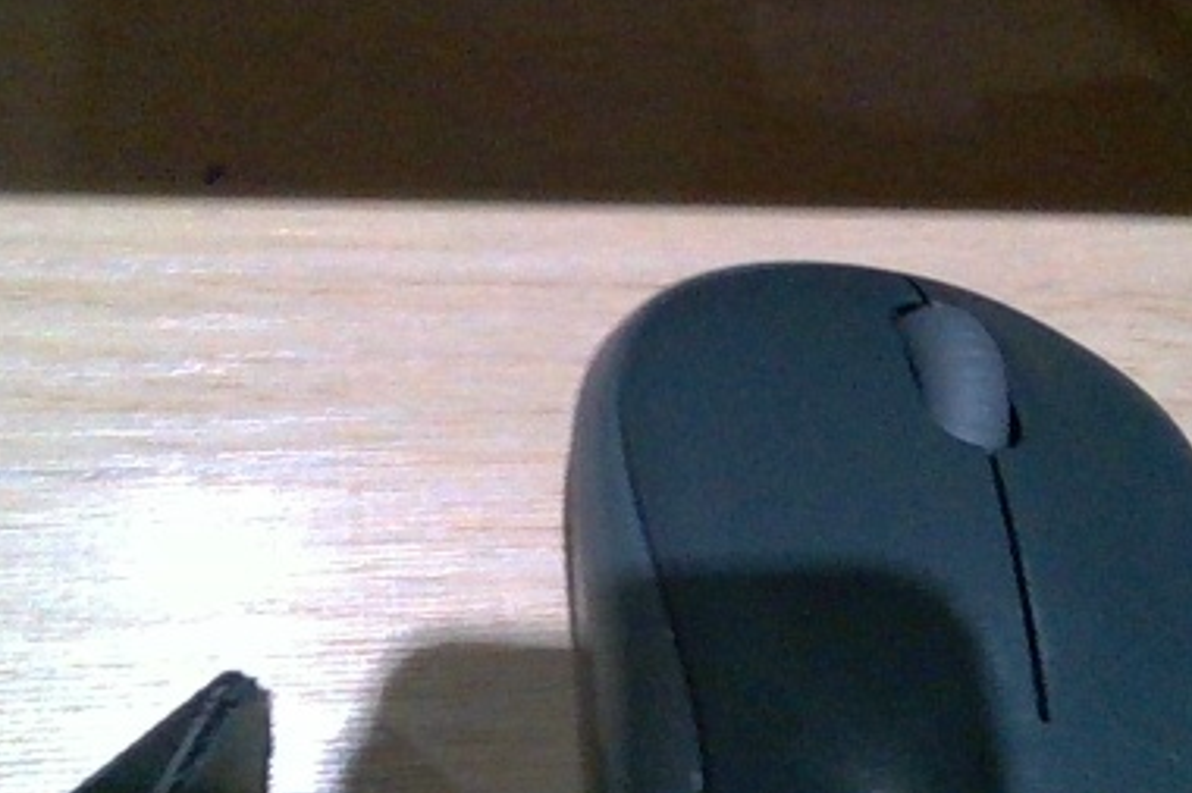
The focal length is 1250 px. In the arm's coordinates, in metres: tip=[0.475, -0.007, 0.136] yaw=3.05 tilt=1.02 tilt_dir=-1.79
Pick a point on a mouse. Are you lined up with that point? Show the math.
Mouse: pixel (930, 750)
Where the gripper would land, going straight down: (745, 733)
Gap right in the picture ≈ 0.007 m
Gap up in the picture ≈ -0.005 m
Picture right, in the arm's axes = (cos(yaw), sin(yaw)) = (cos(3.05), sin(3.05)) = (-0.996, 0.091)
Picture up, in the arm's axes = (-sin(yaw), cos(yaw)) = (-0.091, -0.996)
Move = gap right × picture right + gap up × picture up = 0.007 × (-0.996, 0.091) + (-0.005) × (-0.091, -0.996) = (-0.007, 0.006) m
Target = tip + move = (0.475, -0.007) + (-0.007, 0.006) = (0.468, -0.001) m
Distance to move = √((-0.007)² + 0.006²) = 0.009 m
Lined up (within 0.02 m)? 0.009 < 0.02, so yes
